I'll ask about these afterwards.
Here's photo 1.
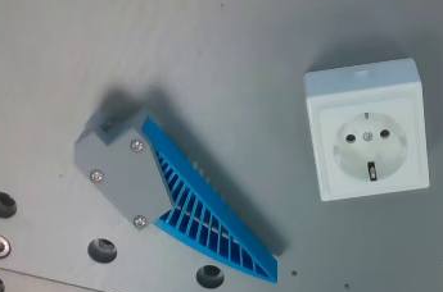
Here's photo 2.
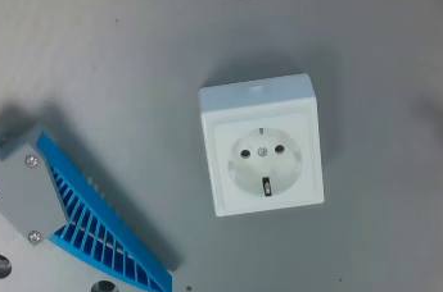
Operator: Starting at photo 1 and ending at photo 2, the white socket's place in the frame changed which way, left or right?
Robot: Left.
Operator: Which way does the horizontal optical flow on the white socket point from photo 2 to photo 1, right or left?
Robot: Right.
